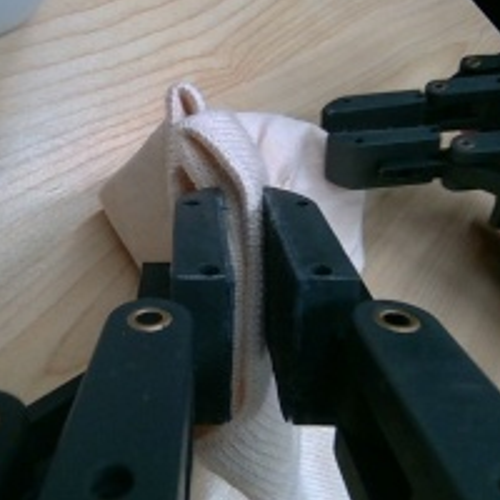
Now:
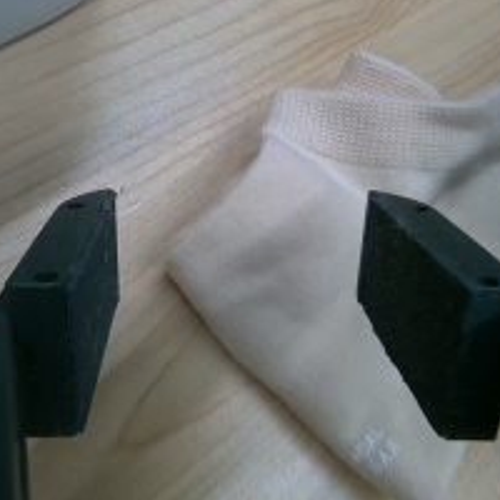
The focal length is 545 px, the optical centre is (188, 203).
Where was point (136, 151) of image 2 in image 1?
[58, 148]
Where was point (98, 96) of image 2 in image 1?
[28, 102]
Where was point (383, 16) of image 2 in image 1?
[243, 72]
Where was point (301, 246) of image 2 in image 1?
hidden
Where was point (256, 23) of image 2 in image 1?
[151, 64]
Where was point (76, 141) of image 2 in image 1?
[10, 135]
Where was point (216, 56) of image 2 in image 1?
[120, 84]
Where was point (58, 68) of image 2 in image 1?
out of view
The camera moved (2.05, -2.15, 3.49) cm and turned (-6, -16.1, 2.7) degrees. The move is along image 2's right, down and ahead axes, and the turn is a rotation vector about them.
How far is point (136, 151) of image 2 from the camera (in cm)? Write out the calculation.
In image 1: (58, 148)
Lens distortion: small
Corrected for the turn = (58, 148) rotated by (6, 16.1, -2.7) degrees = (209, 94)
Parallax in x = 209 - 136 = 73 px
Pixels from centre = 209 - 188 = 21 px
Depth = (focal length * move right - pixels from centre * move ahead) / parallax = (545 * 2.05 - 21 * 3.49) / 73 = (1117.25 - 73.29) / 73 = 1043.96 / 73 = 14.3 cm
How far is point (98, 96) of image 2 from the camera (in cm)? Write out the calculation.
In image 1: (28, 102)
Lens distortion: small
Corrected for the turn = (28, 102) rotated by (6, 16.1, -2.7) degrees = (178, 51)
Parallax in x = 178 - 98 = 80 px
Pixels from centre = 178 - 188 = -10 px
Depth = (focal length * move right - pixels from centre * move ahead) / parallax = (545 * 2.05 - (-10) * 3.49) / 80 = (1117.25 - (-34.9)) / 80 = 1152.15 / 80 = 14.4 cm
